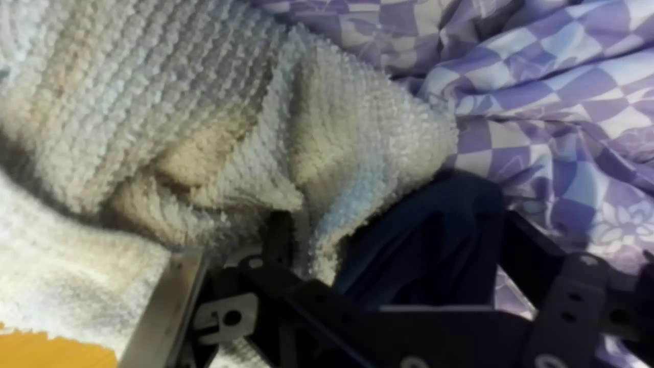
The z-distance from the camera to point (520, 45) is 13.7 cm.
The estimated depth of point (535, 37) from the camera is 13.6 cm.
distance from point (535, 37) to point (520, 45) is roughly 0.6 cm
